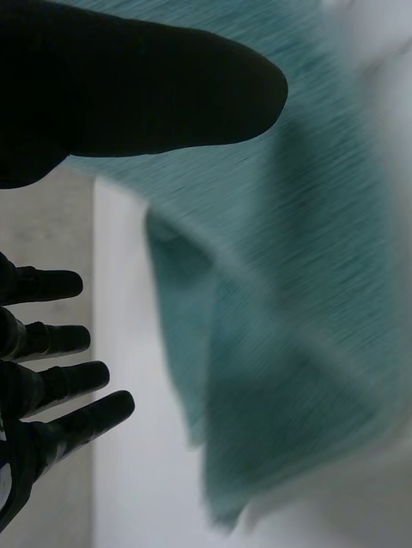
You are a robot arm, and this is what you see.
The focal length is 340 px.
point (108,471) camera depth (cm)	52
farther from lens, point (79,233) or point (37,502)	point (79,233)
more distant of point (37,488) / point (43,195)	point (43,195)
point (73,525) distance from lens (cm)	53
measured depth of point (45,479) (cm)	55
